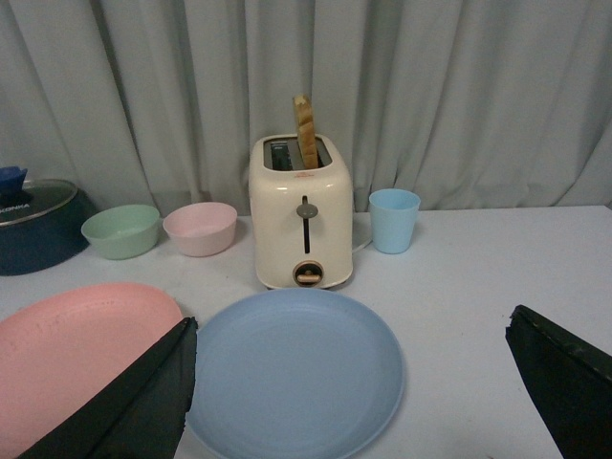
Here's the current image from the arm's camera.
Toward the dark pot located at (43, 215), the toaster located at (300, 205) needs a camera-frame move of 15.2 inches left, 0.2 inches down and 4.7 inches forward.
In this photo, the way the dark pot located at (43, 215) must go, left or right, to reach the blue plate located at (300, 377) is right.
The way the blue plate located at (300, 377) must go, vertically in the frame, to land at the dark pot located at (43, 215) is up.
